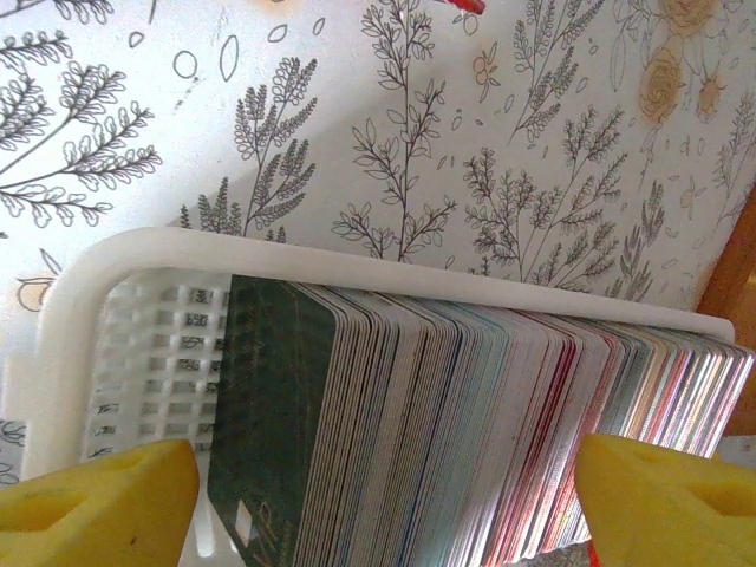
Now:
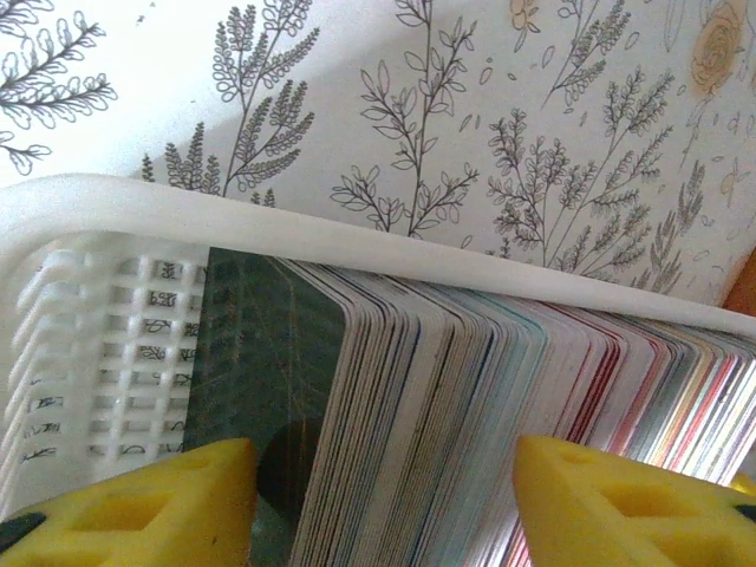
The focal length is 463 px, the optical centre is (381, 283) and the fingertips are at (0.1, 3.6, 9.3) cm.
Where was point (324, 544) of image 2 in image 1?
[332, 510]
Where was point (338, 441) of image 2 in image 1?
[337, 425]
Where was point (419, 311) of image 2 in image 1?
[399, 318]
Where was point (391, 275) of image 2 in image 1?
[379, 292]
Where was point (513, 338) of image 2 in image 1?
[479, 338]
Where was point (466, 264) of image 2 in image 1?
[441, 280]
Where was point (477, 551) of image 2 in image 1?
[467, 523]
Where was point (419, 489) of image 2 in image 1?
[410, 464]
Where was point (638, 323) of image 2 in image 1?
[601, 325]
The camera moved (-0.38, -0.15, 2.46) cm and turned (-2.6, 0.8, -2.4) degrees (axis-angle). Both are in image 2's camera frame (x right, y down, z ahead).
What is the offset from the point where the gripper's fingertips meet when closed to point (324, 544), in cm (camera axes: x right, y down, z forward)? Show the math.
Match in image 1: (332, 510)
Lens distortion: small
Corrected for the turn = (332, 510) rotated by (2.6, -0.8, 2.4) degrees = (318, 483)
Parallax in y = 483 - 544 = -61 px
Pixels from centre = 483 - 283 = 200 px
Depth = (focal length · move down - pixels from centre · move ahead) / parallax = (463 · (-0.15) - 200 · 2.46) / (-61) = (-69.45 - 492) / (-61) = -561.45 / (-61) = 9.2 cm
Right of the camera = (x - centre x) · depth / focal length = (324 - 381) · 9.2 / 463 = -1.1 cm
Down from the camera = (y - centre y) · depth / focal length = (544 - 283) · 9.2 / 463 = 5.2 cm
From the fingertips = (right, down, depth) - fingertips = (-1.1, 5.2, 9.2) - (0.1, 3.6, 9.3) = (-1.2, 1.6, -0.1) cm
If I closed now, would that point be between the fingertips? maybe
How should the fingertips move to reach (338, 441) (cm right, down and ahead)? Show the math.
Match in image 1: (337, 425)
Lens distortion: small
Corrected for the turn = (337, 425) rotated by (2.6, -0.8, 2.4) degrees = (326, 400)
Parallax in y = 400 - 441 = -41 px
Pixels from centre = 400 - 283 = 117 px
Depth = (focal length · move down - pixels from centre · move ahead) / parallax = (463 · (-0.15) - 117 · 2.46) / (-41) = (-69.45 - 287.82) / (-41) = -357.27 / (-41) = 8.7 cm
Right of the camera = (x - centre x) · depth / focal length = (338 - 381) · 8.7 / 463 = -0.8 cm
Down from the camera = (y - centre y) · depth / focal length = (441 - 283) · 8.7 / 463 = 3.0 cm
From the fingertips = (right, down, depth) - fingertips = (-0.8, 3.0, 8.7) - (0.1, 3.6, 9.3) = (-0.9, -0.6, -0.6) cm
If I closed now, would that point be between the fingertips? yes
